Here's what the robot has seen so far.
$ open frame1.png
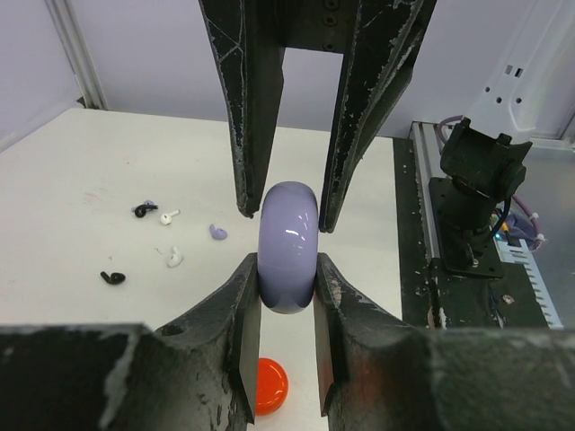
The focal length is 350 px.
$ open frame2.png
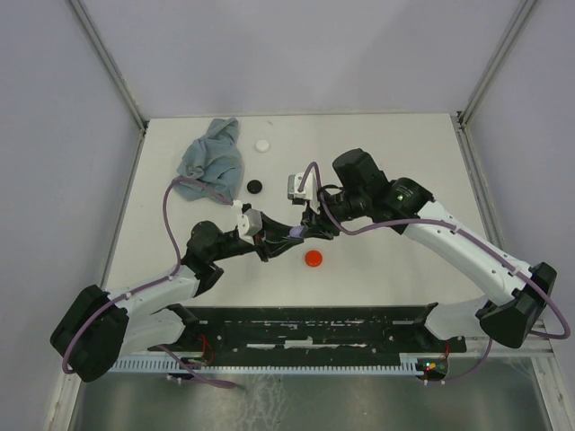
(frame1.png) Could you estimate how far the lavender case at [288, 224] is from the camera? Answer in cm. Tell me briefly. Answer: The estimated depth of the lavender case at [288, 224] from the camera is 11.6 cm.
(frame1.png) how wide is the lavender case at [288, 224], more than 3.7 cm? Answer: No
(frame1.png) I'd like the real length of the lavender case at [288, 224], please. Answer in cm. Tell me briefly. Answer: The physical length of the lavender case at [288, 224] comes to roughly 4.6 cm.
